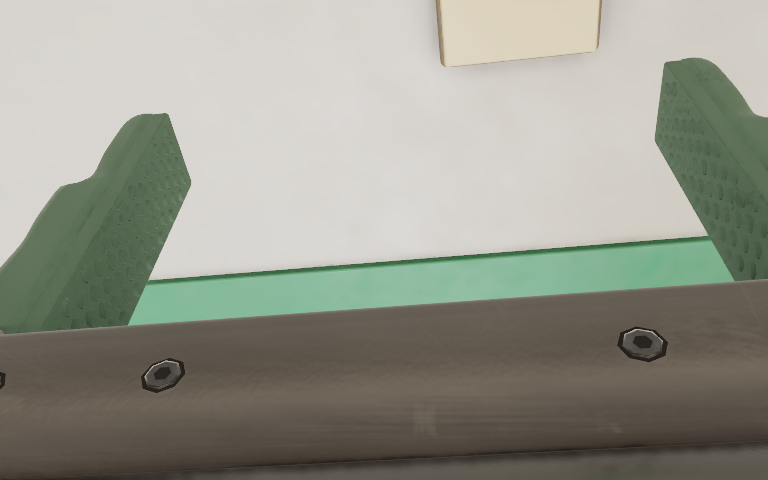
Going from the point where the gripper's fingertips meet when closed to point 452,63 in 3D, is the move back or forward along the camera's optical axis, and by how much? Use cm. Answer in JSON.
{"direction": "forward", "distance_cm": 19.1}

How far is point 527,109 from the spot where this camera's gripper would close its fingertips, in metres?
0.24

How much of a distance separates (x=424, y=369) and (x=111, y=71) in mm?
358

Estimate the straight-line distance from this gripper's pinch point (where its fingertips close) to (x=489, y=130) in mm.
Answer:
241

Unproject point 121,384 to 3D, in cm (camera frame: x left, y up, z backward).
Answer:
(2.8, -1.6, -7.5)

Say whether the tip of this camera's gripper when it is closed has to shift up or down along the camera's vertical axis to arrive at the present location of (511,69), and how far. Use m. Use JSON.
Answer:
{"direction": "up", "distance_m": 0.065}

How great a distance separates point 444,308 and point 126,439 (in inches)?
1.40

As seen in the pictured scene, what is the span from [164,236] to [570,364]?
10.6 cm

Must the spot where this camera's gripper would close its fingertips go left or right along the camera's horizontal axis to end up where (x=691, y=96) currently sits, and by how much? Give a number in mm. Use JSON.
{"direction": "right", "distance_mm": 54}

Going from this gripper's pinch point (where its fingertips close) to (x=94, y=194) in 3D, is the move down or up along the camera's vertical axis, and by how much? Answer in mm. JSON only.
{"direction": "down", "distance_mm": 18}

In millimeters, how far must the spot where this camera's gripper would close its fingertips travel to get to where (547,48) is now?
211

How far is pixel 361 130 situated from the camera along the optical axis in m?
0.40

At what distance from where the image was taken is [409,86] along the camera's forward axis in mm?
378

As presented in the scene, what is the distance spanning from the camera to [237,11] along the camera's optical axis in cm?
35.5

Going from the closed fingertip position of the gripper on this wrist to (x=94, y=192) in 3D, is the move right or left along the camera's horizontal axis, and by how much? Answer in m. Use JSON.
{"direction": "left", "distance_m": 0.062}

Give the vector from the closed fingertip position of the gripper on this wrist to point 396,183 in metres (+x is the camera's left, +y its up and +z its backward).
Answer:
(-0.001, 0.007, -0.256)

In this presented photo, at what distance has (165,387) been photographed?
0.07 m

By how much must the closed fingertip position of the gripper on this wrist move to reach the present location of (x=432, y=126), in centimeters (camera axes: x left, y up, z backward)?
(-2.1, 3.8, -23.2)

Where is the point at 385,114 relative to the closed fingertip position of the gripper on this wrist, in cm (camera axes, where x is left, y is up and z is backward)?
(0.6, 4.4, -22.8)

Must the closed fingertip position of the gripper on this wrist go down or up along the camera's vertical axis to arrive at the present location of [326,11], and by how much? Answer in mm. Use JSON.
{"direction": "up", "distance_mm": 90}
